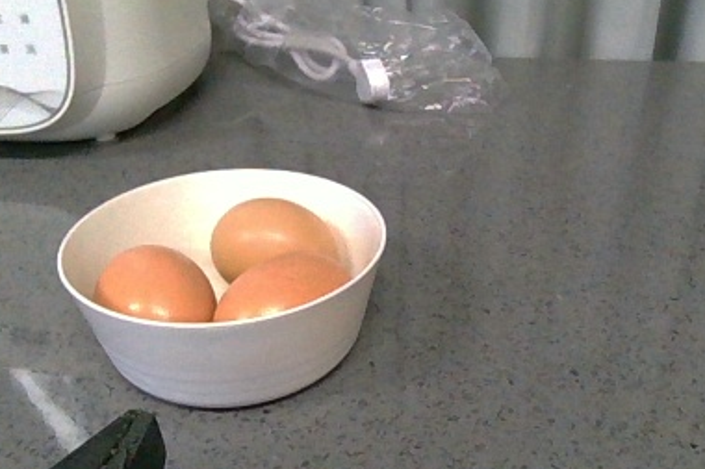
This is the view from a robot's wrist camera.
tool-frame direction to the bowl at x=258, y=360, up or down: Down
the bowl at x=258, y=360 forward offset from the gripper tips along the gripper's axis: 4.6 in
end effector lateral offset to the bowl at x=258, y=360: Left 2.0 in
